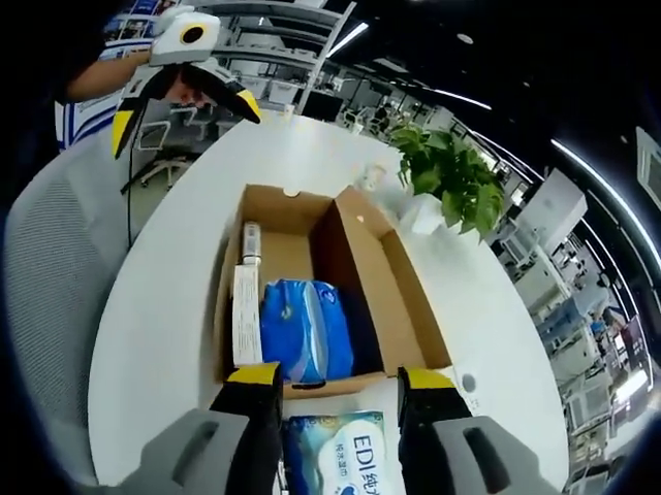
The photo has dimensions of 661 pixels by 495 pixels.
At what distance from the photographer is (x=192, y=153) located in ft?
5.097

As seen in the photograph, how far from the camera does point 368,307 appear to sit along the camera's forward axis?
9.21 inches

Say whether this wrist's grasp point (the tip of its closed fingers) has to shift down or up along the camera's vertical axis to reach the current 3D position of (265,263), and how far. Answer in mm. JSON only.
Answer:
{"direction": "up", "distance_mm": 58}

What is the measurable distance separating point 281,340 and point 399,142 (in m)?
0.571

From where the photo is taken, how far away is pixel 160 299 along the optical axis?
0.710 ft

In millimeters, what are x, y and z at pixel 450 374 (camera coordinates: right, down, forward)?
(194, 194, 316)

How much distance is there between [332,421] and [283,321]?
119 millimetres

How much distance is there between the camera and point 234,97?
170 millimetres

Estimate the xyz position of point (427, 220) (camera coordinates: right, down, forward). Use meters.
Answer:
(0.245, -0.128, 0.578)

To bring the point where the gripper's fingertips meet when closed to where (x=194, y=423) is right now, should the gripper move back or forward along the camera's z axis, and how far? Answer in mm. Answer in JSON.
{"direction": "back", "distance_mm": 85}

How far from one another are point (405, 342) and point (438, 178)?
0.358 metres

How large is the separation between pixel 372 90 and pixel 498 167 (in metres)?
4.117

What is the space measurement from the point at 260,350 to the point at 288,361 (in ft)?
0.101

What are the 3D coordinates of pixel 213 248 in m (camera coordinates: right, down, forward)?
(-0.205, -0.027, 0.308)

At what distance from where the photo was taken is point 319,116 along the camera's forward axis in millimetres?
2128

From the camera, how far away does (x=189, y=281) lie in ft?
0.837

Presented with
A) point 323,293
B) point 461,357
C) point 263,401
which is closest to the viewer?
point 263,401

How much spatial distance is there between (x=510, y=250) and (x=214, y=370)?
3.373 metres

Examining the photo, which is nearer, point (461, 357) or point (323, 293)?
point (323, 293)

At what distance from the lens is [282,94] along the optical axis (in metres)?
1.545

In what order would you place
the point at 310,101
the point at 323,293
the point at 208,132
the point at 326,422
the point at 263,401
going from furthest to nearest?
the point at 310,101, the point at 208,132, the point at 323,293, the point at 326,422, the point at 263,401

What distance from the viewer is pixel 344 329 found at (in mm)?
242

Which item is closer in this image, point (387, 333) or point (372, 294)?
point (387, 333)

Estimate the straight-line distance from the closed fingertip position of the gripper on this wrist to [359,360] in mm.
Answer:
104

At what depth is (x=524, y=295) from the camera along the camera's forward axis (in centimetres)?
212.4

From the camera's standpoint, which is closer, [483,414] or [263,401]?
[263,401]

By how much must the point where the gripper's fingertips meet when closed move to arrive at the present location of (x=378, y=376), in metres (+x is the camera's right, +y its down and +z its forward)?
(0.023, 0.048, 0.053)
